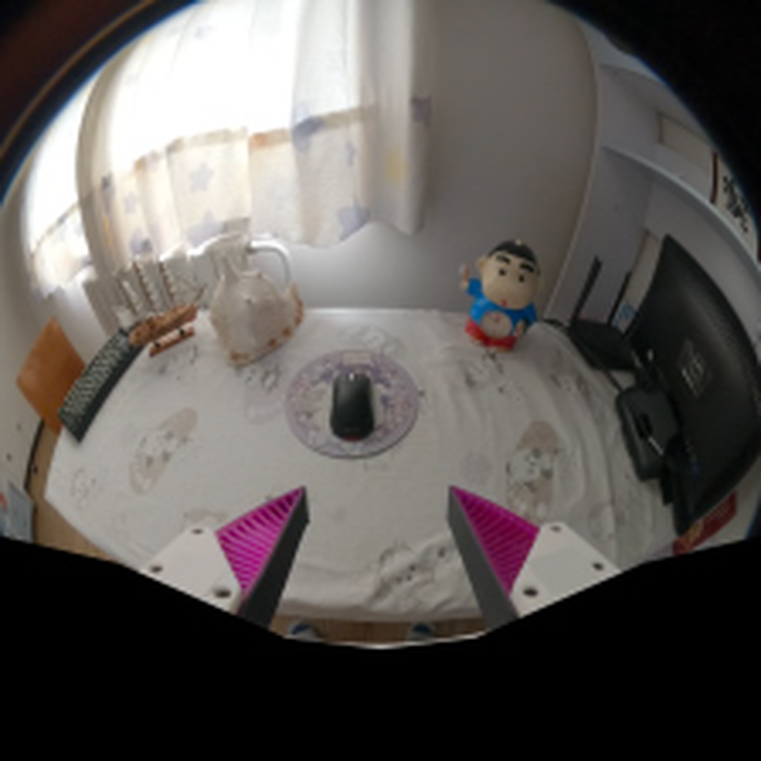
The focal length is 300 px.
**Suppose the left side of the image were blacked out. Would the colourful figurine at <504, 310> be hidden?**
no

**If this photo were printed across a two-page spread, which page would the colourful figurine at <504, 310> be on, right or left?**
right

